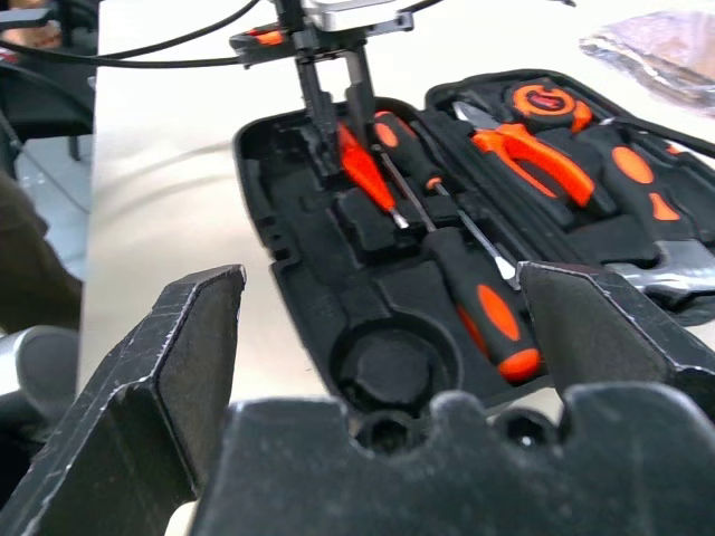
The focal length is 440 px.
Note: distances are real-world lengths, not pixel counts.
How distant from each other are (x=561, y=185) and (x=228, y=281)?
0.823 feet

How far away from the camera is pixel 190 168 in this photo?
12.62 inches

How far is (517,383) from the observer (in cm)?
19.4

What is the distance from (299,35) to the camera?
0.244 metres

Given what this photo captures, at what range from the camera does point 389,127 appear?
31.2cm

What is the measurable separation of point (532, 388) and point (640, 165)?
0.598ft

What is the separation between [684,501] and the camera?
0.137ft

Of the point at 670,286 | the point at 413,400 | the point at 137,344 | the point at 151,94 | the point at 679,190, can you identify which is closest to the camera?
the point at 137,344

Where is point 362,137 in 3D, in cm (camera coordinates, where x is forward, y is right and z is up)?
(28.7, 0.7, 8.1)

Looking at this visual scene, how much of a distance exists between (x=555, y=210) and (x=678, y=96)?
0.238m

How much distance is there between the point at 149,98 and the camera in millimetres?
385

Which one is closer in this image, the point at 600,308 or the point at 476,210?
the point at 600,308

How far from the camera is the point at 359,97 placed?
0.272m

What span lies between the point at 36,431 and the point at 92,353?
0.154 meters

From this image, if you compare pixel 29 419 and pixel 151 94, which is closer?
pixel 29 419

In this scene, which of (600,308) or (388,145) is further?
(388,145)

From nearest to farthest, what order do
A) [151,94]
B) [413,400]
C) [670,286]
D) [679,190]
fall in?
[413,400] < [670,286] < [679,190] < [151,94]

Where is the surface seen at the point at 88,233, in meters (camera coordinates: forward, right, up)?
(0.277, -0.166, 0.018)

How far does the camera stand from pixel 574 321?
0.079m

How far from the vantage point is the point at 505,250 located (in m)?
0.244

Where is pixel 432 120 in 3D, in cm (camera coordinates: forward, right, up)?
(32.1, 5.9, 10.4)

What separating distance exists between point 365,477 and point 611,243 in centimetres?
24.8

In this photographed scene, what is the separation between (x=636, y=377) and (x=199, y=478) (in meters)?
0.066
